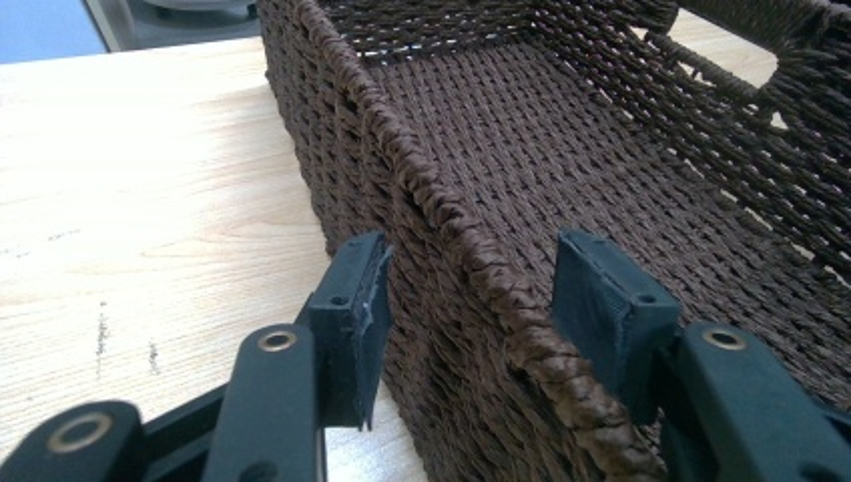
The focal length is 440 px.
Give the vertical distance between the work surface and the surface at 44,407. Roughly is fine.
Its height is 0 cm.
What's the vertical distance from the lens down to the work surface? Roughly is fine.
The camera is at 19 cm.
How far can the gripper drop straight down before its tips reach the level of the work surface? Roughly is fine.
The drop is 10 cm.
